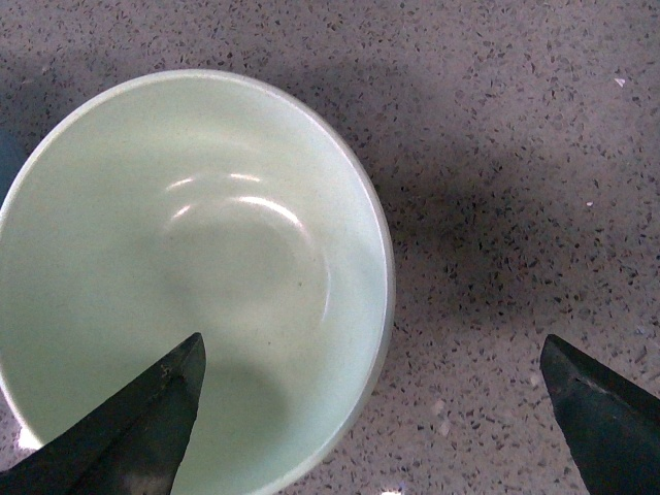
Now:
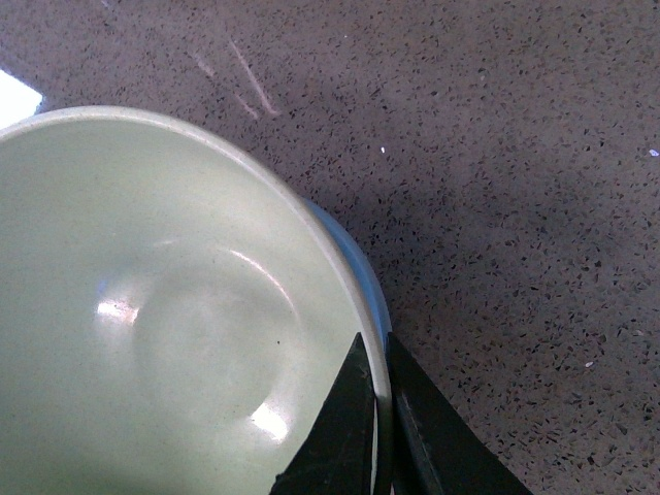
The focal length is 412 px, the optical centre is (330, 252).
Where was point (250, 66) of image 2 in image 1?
out of view
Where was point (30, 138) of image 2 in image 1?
moved
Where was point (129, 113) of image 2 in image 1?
moved
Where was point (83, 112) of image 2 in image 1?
moved
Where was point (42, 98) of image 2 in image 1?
out of view
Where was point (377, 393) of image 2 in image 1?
on the gripper
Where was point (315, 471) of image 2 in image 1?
on the gripper
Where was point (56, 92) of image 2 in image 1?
out of view
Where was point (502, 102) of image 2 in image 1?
out of view
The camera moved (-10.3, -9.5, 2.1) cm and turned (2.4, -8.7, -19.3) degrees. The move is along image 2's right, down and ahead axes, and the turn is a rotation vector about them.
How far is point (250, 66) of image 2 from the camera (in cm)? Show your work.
Same point in image 1: out of view, so can't triangulate
Estimated depth ≈ 25.0 cm
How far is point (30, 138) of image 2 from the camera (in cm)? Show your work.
Same point in image 1: it moved, so can't triangulate
Estimated depth ≈ 9.5 cm
